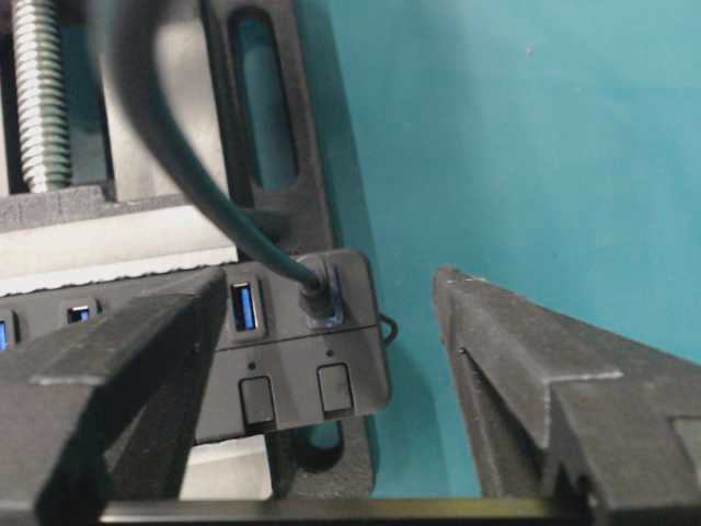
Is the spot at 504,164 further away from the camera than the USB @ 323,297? Yes.
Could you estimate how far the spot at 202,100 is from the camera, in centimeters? 22.3cm.
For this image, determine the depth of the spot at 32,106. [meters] 0.203m.
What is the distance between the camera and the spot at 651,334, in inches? 9.8in.
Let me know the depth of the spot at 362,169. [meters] 0.253m.
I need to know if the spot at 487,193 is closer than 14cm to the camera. No.
